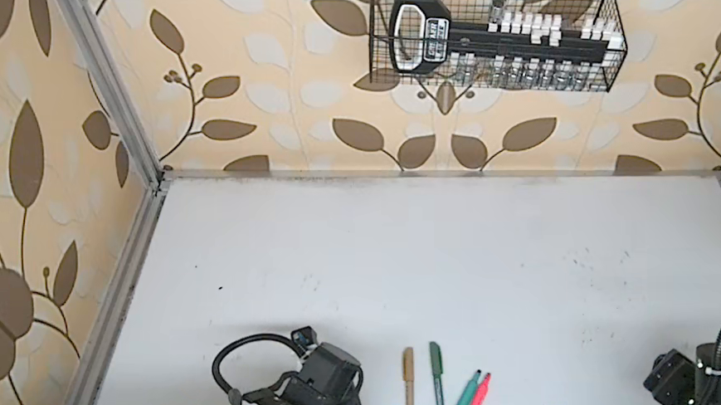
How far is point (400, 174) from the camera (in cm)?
126.2
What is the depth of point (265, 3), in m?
0.977
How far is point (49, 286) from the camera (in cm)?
93.5
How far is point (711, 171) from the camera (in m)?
1.254
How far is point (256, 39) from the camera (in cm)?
102.9
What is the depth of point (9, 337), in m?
0.844
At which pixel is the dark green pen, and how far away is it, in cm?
(436, 358), 96.6 cm
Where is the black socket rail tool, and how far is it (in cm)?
(424, 37), 85.2 cm
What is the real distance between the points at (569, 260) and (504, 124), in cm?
29.0
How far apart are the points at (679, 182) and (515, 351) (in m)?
0.527
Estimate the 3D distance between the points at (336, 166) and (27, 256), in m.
0.573
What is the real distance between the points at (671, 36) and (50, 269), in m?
1.065
